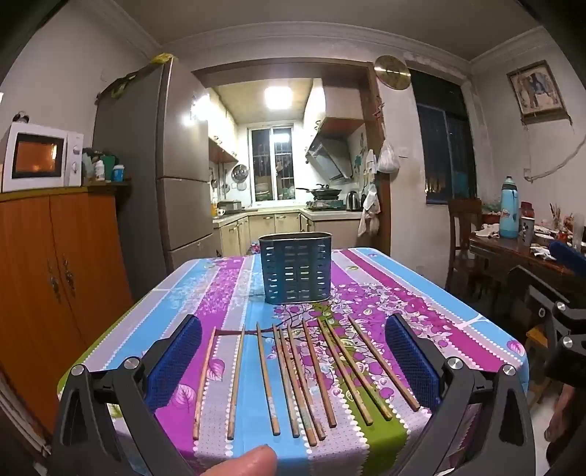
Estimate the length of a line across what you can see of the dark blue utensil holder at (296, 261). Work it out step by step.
Real size ≈ 14.5 cm
Opposite edges: (262, 269), (330, 265)
Apparent size = sqrt((330 - 262)^2 + (269 - 265)^2) = 68 px
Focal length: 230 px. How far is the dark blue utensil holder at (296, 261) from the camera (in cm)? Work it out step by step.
Depth = focal length * real size / apparent size = 230 * 14.5 / 68 = 49.0 cm
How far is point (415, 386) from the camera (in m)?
0.07
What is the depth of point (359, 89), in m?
1.61
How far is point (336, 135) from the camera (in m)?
2.28
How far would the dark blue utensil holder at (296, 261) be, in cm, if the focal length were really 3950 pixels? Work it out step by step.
Depth = focal length * real size / apparent size = 3950 * 14.5 / 68 = 842.3 cm
